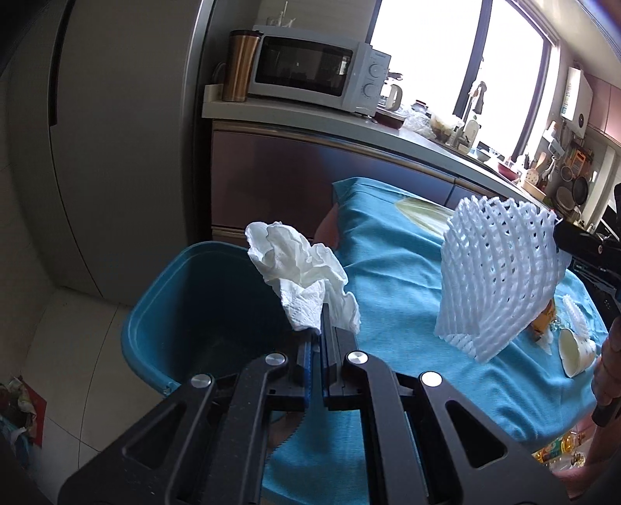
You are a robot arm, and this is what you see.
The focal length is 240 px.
Any counter in view? (Y/N)

Y

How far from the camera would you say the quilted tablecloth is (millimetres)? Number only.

quilted tablecloth not found

Which lies at a shorter distance from the camera: the surface at (x=292, y=47) or the surface at (x=437, y=126)?

surface at (x=292, y=47)

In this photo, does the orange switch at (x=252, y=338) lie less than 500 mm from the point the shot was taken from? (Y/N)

orange switch not found

Is the gap between the camera and the surface at (x=507, y=156) smaller than 3000 mm? (Y/N)

Y

Point to a blue bin, then give the depth in millimetres.

(x=156, y=311), 224 mm

How far is the microwave from where the picture was taken (millimetres)? Number only.

572

